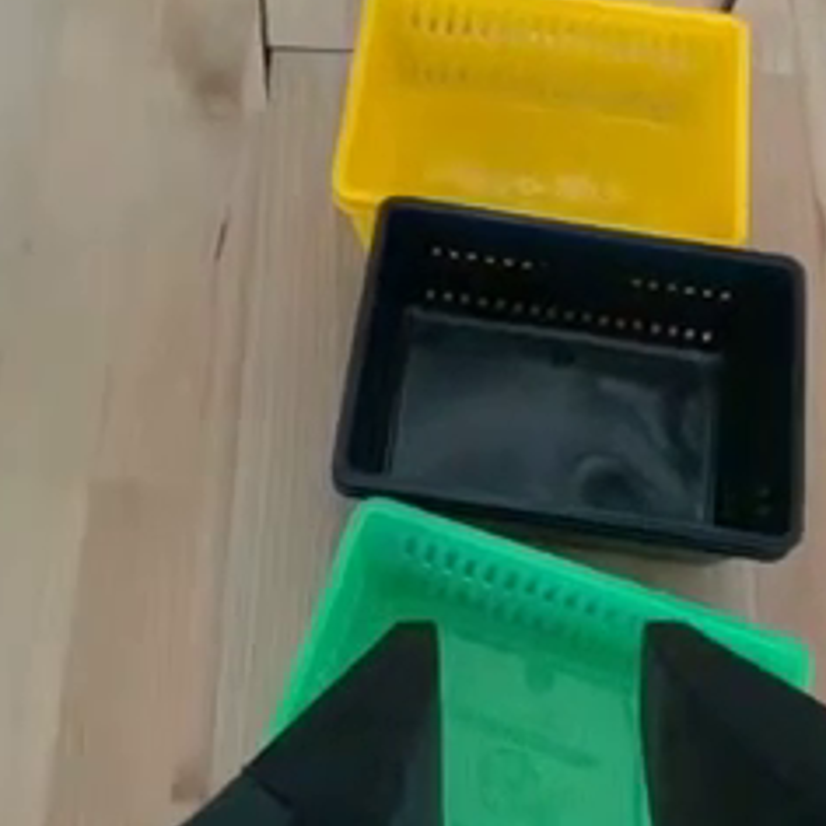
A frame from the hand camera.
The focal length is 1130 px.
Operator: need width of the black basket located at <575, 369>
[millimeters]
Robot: About 110 millimeters
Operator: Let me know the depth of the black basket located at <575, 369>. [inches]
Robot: About 17.8 inches
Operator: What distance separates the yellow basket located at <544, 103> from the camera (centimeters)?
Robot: About 48.9 centimeters
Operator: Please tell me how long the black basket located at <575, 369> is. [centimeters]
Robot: About 15.6 centimeters
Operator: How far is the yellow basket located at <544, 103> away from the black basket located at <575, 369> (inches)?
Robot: About 4.9 inches
